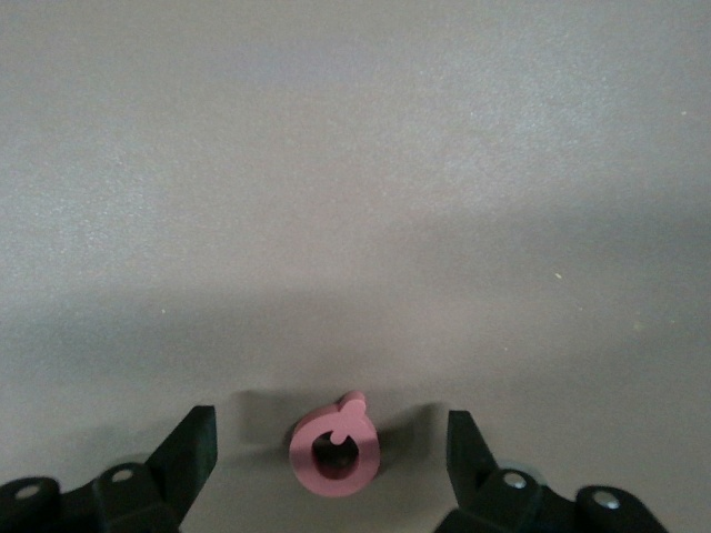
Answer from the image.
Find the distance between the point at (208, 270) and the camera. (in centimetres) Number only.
15.4

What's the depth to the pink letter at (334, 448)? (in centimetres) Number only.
16.1

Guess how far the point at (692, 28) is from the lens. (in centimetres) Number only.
14.7

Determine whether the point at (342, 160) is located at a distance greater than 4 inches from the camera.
yes

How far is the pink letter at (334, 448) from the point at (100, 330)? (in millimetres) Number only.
97

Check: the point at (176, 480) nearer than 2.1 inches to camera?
no

